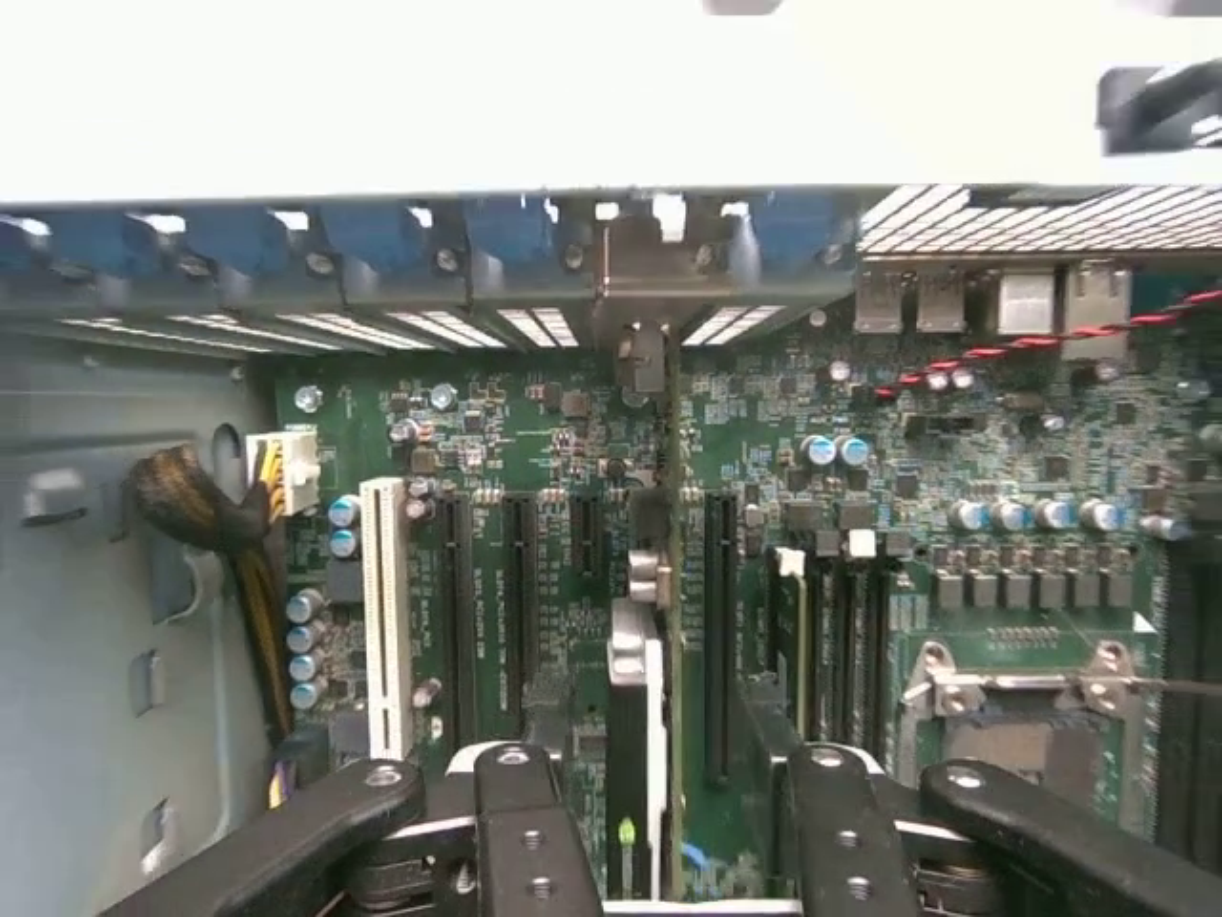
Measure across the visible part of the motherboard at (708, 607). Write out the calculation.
Actual size ≈ 27.2 cm
Endpoints: (291, 651), (1165, 560)
Apparent size = √((1165 − 291)² + (651 − 560)²) = 879 px
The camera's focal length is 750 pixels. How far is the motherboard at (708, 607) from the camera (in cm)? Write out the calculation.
Distance = focal length × actual size / apparent size = 750 × 27.2 / 879 = 23.2 cm
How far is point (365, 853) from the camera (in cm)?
8.6
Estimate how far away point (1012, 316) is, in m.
0.20
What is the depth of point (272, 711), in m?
0.23
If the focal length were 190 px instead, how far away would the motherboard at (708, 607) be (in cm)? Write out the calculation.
Distance = focal length × actual size / apparent size = 190 × 27.2 / 879 = 5.9 cm
